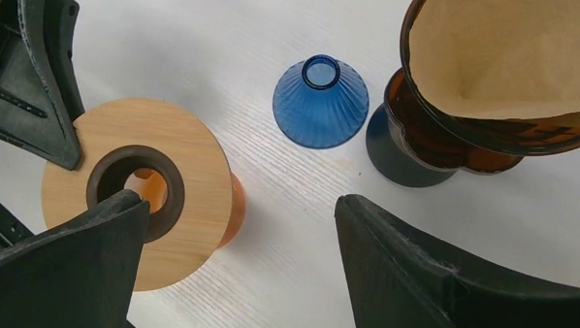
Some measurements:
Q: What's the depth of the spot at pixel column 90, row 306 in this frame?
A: Approximately 0.094 metres
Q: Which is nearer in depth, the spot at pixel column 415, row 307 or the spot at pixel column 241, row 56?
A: The spot at pixel column 415, row 307
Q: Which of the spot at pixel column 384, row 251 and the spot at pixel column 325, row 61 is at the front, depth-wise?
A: The spot at pixel column 384, row 251
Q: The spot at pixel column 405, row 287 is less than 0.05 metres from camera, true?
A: No
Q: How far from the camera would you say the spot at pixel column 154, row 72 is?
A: Approximately 0.440 metres
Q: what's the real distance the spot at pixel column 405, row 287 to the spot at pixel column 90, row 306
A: Approximately 0.071 metres
